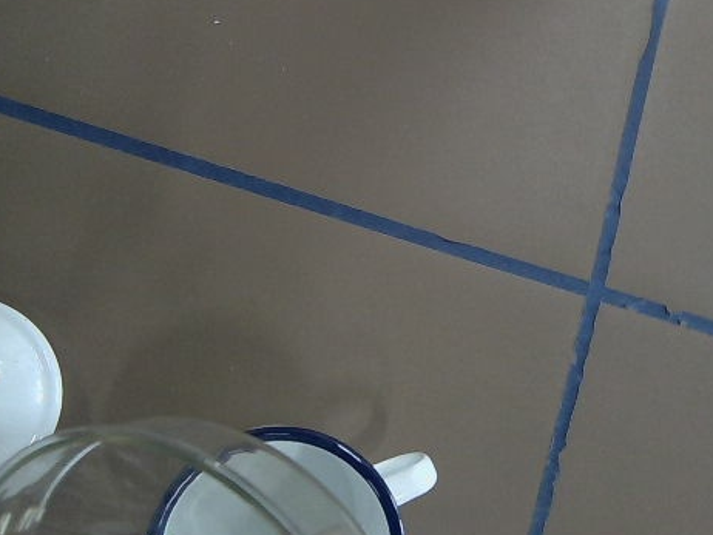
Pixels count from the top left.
is the spot at (696, 441) further away than 60 centimeters from cam
Answer: No
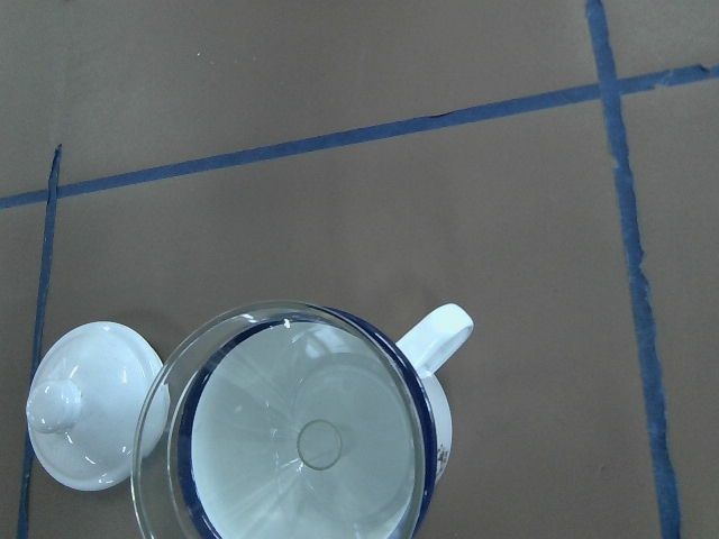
is the spot at (691, 35) further away than 50 centimeters from cam
Answer: No
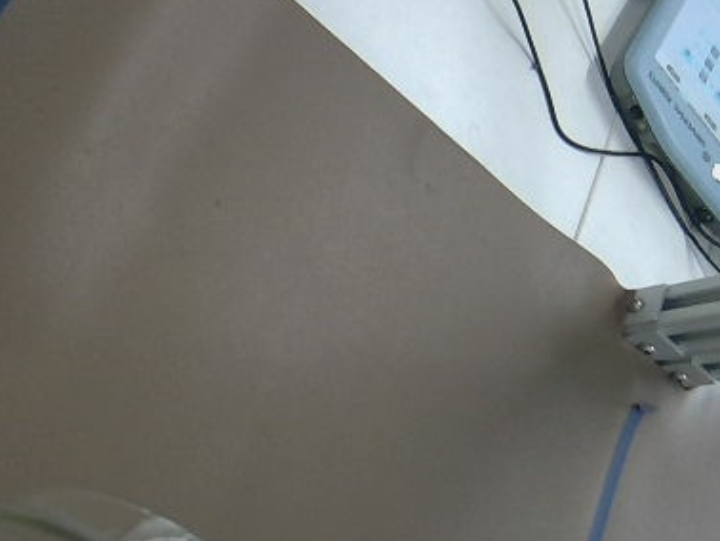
is the spot at (494, 410) further away than 30 centimeters from cam
Answer: Yes
